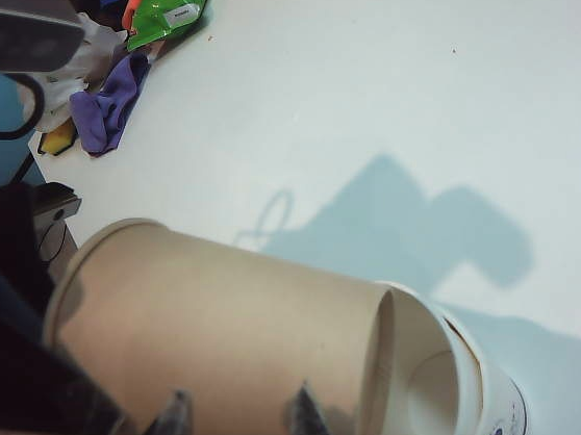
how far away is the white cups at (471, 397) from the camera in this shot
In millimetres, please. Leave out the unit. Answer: 164
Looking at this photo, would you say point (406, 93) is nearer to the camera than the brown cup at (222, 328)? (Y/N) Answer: N.
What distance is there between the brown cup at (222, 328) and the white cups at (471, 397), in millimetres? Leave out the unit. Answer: 92
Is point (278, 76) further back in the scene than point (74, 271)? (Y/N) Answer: Y.
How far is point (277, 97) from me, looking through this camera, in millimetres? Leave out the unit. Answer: 493
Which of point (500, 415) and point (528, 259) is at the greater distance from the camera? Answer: point (528, 259)
